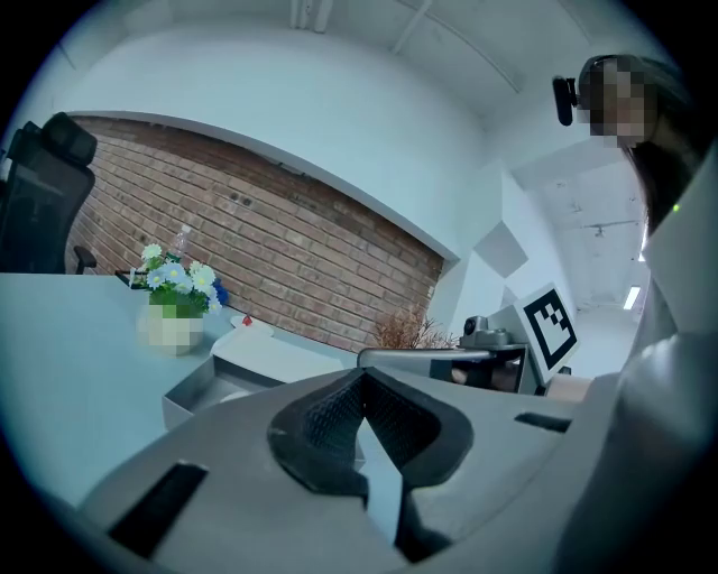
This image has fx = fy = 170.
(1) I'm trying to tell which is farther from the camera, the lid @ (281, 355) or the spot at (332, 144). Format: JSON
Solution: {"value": "spot at (332, 144)"}
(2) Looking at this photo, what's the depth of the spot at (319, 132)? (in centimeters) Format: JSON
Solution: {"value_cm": 58.5}
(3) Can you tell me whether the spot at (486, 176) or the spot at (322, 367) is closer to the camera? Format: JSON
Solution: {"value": "spot at (322, 367)"}
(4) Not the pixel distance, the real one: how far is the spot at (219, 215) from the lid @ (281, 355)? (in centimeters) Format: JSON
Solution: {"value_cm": 69.4}
